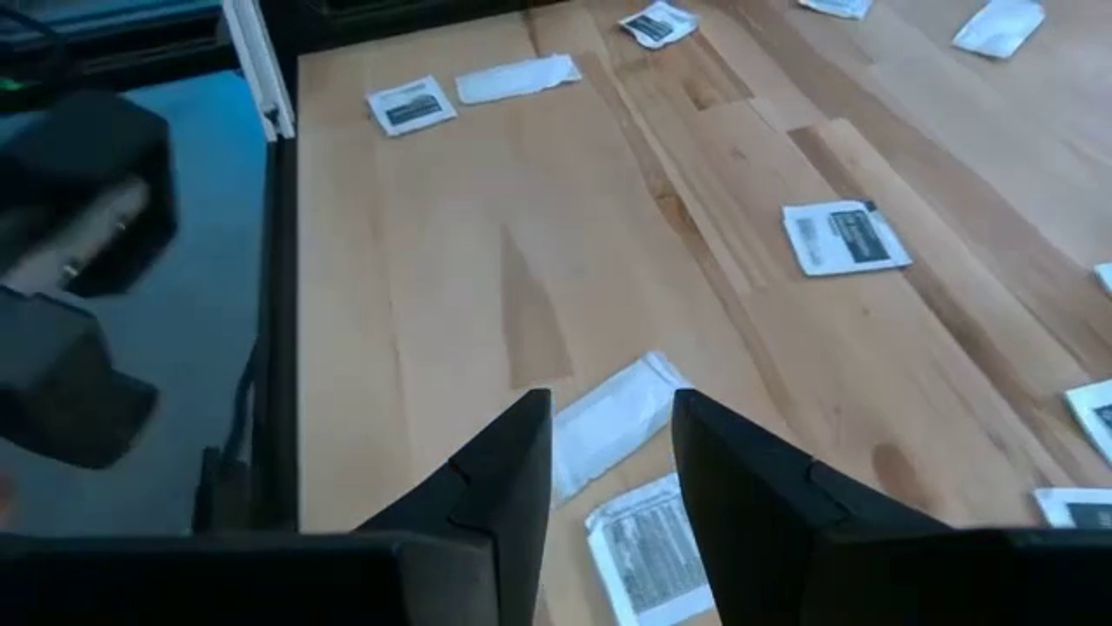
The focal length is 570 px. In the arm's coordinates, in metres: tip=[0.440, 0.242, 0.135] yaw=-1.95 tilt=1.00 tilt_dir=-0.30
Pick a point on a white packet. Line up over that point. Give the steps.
White packet: at (410, 106)
Going straight down, the gripper lands at: (639, 568)
Offset right in the picture ≈ -0.137 m
Offset up in the picture ≈ 0.305 m
Picture right, in the arm's axes = (cos(yaw), sin(yaw)) = (cos(-1.95), sin(-1.95)) = (-0.370, -0.929)
Picture up, in the arm's axes = (-sin(yaw), cos(yaw)) = (0.929, -0.370)
Move = offset right × picture right + offset up × picture up = -0.137 × (-0.370, -0.929) + 0.305 × (0.929, -0.370) = (0.334, 0.014) m
Target = tip + move = (0.440, 0.242) + (0.334, 0.014) = (0.774, 0.256) m
Distance to move = √(0.334² + 0.014²) = 0.334 m
Lined up already (within 0.02 m)? 0.334 ≥ 0.02, so no
